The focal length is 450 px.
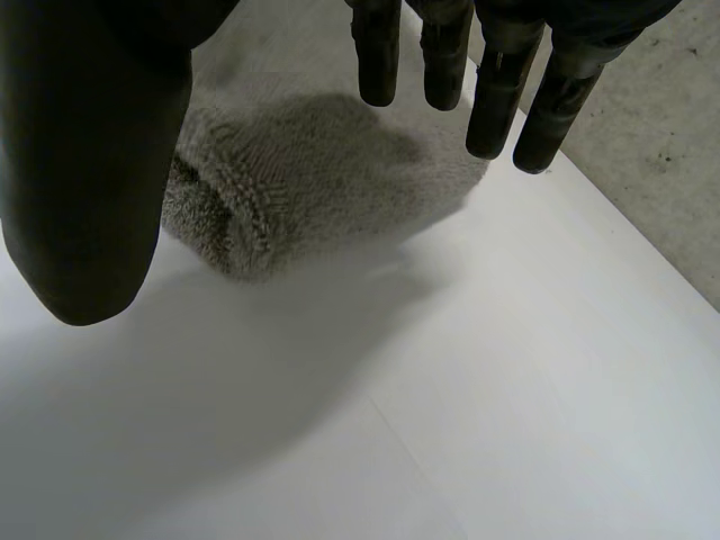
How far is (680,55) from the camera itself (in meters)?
0.501

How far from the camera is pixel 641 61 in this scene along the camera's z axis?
52.3cm

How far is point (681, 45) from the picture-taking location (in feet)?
1.634

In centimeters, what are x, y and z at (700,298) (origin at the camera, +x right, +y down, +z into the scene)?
(41.2, 3.9, 52.5)

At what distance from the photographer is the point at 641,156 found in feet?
1.787

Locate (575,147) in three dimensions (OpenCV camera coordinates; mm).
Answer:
(294, -159, 590)

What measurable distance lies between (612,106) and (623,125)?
0.092 feet

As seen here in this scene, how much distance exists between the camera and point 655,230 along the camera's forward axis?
21.82 inches

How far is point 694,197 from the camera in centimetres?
52.2

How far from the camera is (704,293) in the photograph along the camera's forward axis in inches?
21.11

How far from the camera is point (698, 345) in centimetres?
41.6

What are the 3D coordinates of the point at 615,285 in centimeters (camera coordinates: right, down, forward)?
(23.9, 1.7, 40.5)

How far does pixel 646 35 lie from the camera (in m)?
0.515

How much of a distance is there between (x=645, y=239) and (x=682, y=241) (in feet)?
0.130
